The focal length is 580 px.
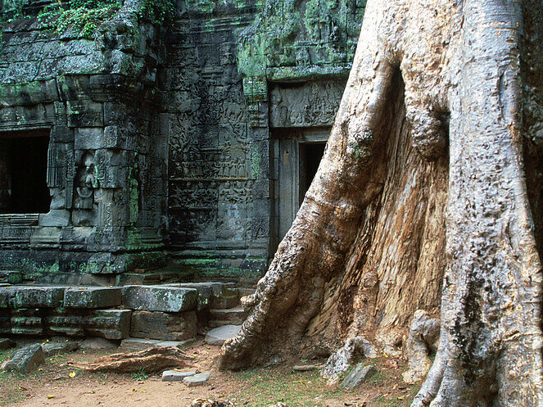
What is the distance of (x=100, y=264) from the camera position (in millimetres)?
7068

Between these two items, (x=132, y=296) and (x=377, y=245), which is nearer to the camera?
(x=377, y=245)

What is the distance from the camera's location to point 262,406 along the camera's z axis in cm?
329

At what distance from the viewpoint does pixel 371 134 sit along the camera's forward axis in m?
3.53

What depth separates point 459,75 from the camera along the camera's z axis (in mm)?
2940

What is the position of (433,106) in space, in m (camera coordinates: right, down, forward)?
(0.91, -0.55, 3.17)

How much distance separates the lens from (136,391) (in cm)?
422

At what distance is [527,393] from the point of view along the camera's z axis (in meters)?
2.32

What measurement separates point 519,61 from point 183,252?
19.1 feet

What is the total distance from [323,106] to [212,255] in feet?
7.94

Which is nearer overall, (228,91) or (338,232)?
(338,232)

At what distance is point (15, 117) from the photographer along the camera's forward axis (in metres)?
7.82

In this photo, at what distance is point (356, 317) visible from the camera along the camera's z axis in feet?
12.3

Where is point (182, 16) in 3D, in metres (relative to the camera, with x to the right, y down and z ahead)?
(-1.22, -2.58, 8.03)

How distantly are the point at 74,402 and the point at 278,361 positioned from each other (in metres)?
1.37

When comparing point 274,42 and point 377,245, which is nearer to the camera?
point 377,245

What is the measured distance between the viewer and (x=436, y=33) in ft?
10.6

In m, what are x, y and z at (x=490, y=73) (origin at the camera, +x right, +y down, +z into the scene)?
(1.06, -0.63, 2.72)

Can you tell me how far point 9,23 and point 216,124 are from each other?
127 inches

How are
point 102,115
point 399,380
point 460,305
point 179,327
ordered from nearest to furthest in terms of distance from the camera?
point 460,305 < point 399,380 < point 179,327 < point 102,115

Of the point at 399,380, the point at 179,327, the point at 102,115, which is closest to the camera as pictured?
the point at 399,380

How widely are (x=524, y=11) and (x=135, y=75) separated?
17.1 ft

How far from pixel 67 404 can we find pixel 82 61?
447cm
